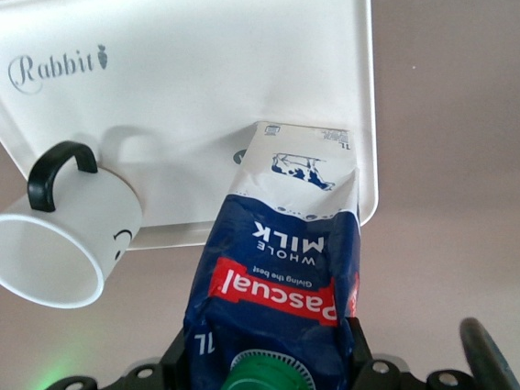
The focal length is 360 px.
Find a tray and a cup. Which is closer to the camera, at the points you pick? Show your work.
Tray: pixel (158, 73), depth: about 26.5 cm
Cup: pixel (51, 273), depth: about 29.8 cm
Comparison: 26.5 < 29.8
Answer: tray
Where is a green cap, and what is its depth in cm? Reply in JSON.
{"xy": [263, 389], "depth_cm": 11.8}
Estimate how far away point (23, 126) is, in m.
0.30
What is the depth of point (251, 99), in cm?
27.1
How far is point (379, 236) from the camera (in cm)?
33.9
